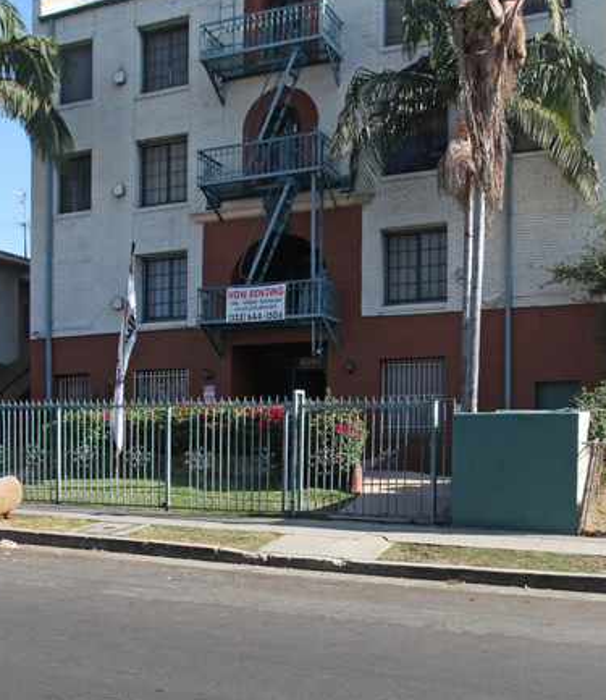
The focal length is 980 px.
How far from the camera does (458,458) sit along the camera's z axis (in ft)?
43.6

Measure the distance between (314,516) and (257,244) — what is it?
1099 cm

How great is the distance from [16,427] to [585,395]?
9.43 metres

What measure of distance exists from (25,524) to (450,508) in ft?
18.5

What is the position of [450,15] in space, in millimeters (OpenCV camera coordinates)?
(2724, -6194, 17484)

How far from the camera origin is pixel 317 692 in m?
6.13

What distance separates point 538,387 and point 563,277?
258cm

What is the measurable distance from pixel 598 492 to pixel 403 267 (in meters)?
8.82

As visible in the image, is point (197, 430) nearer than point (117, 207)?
Yes

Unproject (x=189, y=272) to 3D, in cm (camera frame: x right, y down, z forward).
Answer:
(-282, -195, 2441)

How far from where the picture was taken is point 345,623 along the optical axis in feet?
26.8

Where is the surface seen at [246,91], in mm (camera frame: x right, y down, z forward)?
(-1402, -6382, 23662)

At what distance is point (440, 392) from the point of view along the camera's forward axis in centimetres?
2127

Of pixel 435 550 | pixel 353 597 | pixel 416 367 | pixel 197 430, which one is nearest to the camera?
pixel 353 597

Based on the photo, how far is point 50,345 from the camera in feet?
85.3

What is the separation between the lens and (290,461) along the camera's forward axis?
1488cm

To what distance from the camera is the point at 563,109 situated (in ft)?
58.4

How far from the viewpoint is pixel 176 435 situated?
57.5 feet

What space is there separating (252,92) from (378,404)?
42.1 ft

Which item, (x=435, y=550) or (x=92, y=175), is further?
(x=92, y=175)

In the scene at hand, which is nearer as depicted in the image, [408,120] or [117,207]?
[408,120]

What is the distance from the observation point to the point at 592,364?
19.7 metres

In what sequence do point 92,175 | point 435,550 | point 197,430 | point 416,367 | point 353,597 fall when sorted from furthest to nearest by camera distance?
point 92,175, point 416,367, point 197,430, point 435,550, point 353,597
